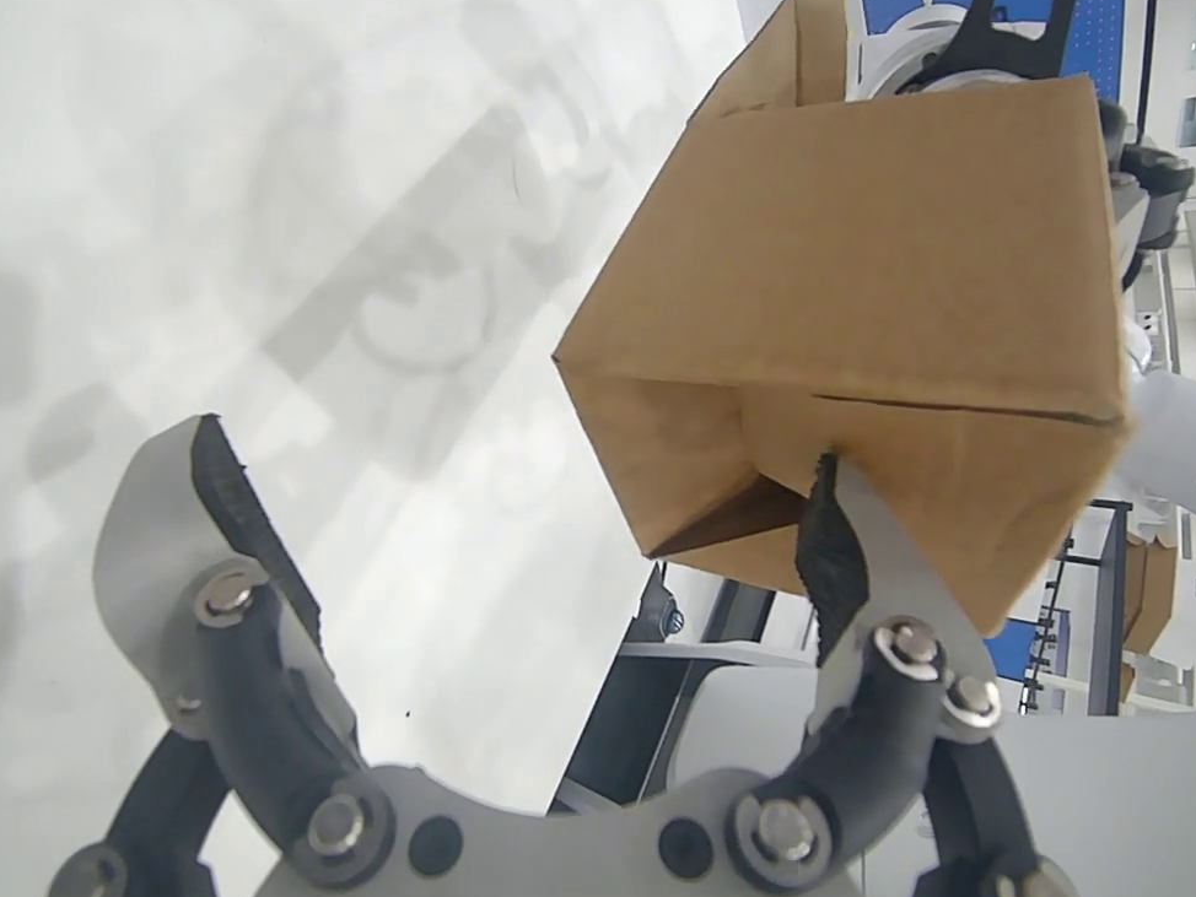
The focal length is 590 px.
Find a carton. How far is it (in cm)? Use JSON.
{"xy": [884, 265], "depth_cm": 9.9}
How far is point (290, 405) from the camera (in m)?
0.214
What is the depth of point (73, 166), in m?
0.155
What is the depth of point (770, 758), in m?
0.483
